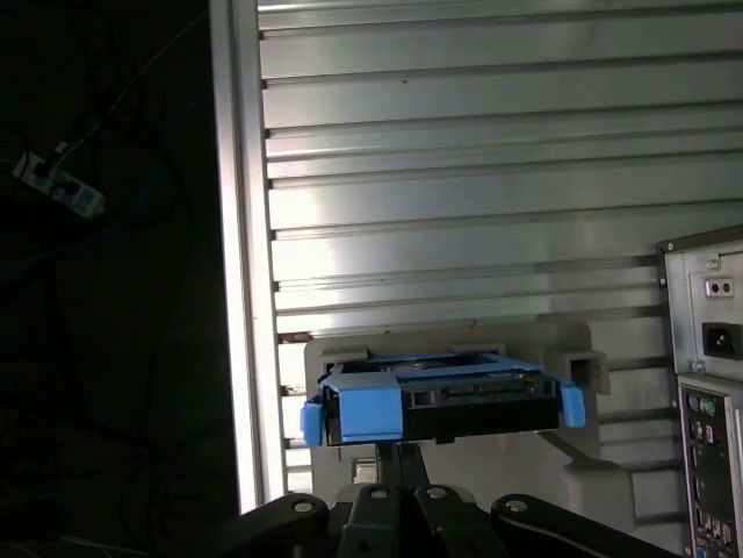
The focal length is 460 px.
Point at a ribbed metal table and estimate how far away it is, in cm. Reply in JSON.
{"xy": [464, 174], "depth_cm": 35.8}
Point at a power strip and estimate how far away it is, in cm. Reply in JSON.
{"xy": [52, 187], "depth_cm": 115.3}
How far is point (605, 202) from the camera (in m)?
0.358
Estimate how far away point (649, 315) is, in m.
0.356
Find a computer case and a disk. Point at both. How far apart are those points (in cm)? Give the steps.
Computer case: pixel (702, 385), depth: about 31.7 cm
Disk: pixel (464, 401), depth: about 19.6 cm
Gap in the image plane: about 19.3 cm
Depth gap = 31.7 - 19.6 = 12.1 cm
Straight-line distance = sqrt(gap in the image plane^2 + depth gap^2) = sqrt(19.3^2 + 12.1^2) = 22.8 cm
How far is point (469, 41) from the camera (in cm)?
36.2
